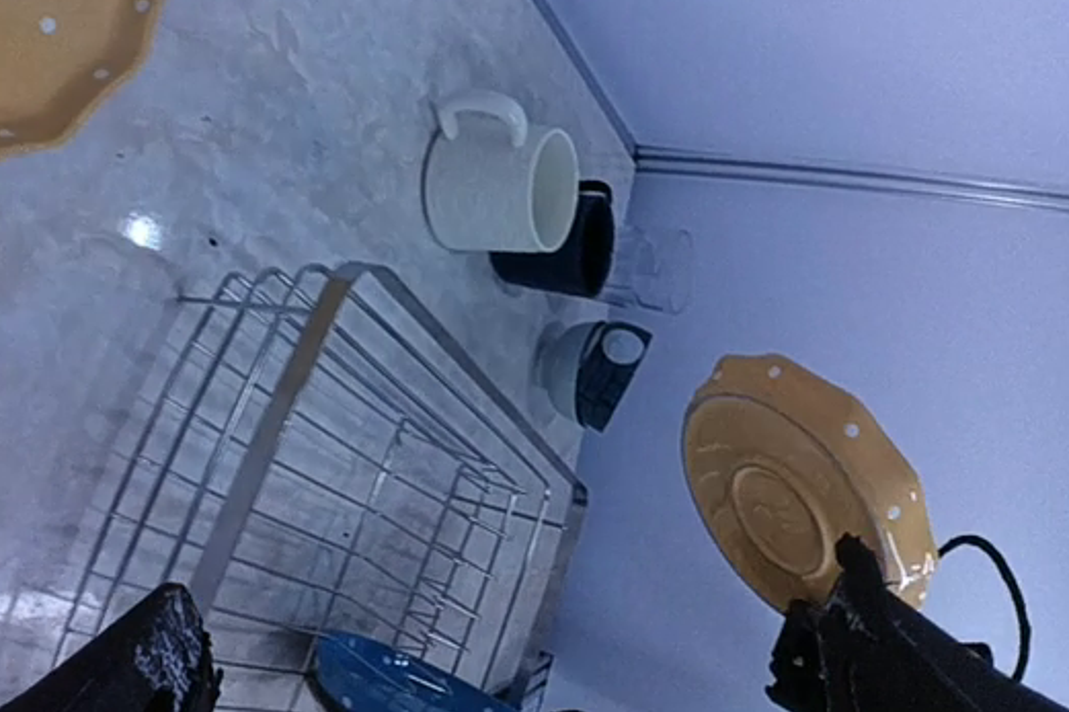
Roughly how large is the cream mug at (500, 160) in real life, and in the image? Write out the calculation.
Physical size ≈ 11.1 cm
Edge pixels: (498, 248), (503, 95)
Size in the image = √((503 − 498)² + (248 − 95)²) = 153 px
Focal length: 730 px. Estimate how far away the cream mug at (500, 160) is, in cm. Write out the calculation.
Distance from the camera = focal length × physical size ÷ size in the image = 730 × 11.1 ÷ 153 = 53.0 cm
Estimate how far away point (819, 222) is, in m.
0.942
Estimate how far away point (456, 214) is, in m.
0.519
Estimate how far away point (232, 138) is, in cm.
35.7
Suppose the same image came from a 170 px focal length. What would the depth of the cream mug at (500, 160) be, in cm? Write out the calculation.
Distance from the camera = focal length × physical size ÷ size in the image = 170 × 11.1 ÷ 153 = 12.3 cm
